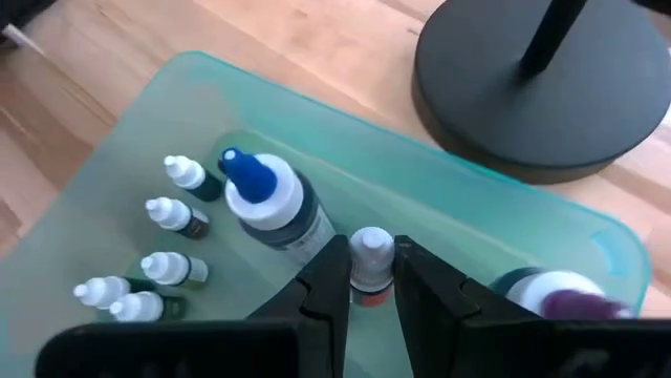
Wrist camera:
Of the small food coloring bottle at (369, 260) and the green tray at (137, 138), nearest the camera position is the small food coloring bottle.
From the camera, point (160, 63) is more distant than the tall blue-capped bottle at (267, 205) by 16.1 cm.
The real-world distance between the small food coloring bottle at (369, 260) and the green tray at (137, 138) is approximately 23.8 cm.
From the camera, point (58, 82) is more distant than point (586, 139) by 10.1 cm.
Looking at point (163, 259) and point (284, 45), what sits nearer the lens is point (163, 259).
Out of point (208, 254) and point (515, 350), the one further from the camera is point (208, 254).
As the crow flies, point (515, 350) to the tall blue-capped bottle at (267, 205) is 9.4 cm.
